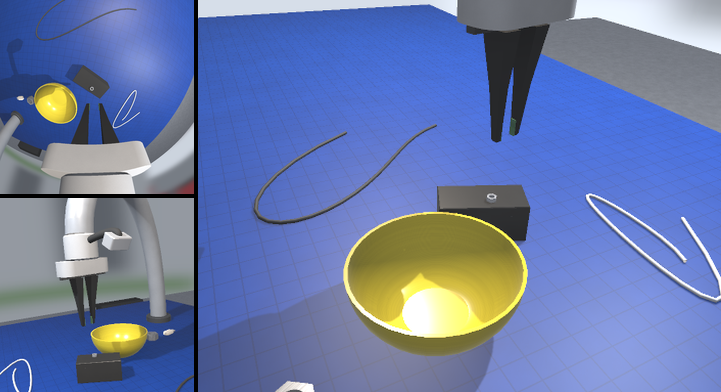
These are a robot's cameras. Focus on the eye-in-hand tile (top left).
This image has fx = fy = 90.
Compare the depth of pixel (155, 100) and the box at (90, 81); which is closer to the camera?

box at (90, 81)

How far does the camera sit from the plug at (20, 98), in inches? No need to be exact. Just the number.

12

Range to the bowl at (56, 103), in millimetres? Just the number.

318

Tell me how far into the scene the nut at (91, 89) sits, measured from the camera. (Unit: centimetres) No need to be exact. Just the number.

25

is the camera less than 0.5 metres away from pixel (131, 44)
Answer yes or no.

Yes.

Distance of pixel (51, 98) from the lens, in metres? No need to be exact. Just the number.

0.31

